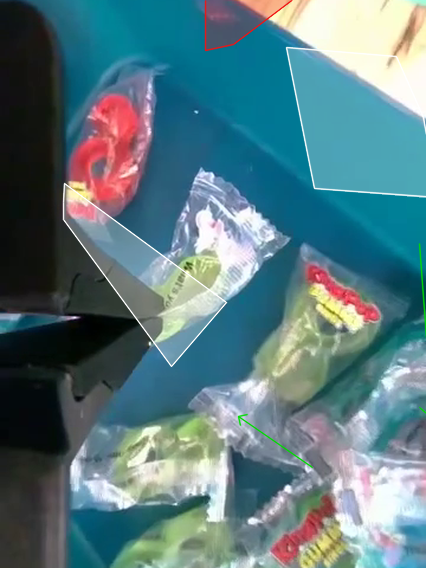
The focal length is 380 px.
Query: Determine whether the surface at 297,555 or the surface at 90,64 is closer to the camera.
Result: The surface at 297,555
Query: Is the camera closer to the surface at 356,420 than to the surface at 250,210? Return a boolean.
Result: True
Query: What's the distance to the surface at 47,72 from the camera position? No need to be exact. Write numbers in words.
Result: Three centimetres
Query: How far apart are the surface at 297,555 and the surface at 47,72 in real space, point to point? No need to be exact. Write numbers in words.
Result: Thirteen centimetres
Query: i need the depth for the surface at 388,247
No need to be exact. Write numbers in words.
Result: Thirteen centimetres
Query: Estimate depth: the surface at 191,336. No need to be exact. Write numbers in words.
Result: Fifteen centimetres
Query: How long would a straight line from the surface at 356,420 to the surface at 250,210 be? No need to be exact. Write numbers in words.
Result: Eight centimetres
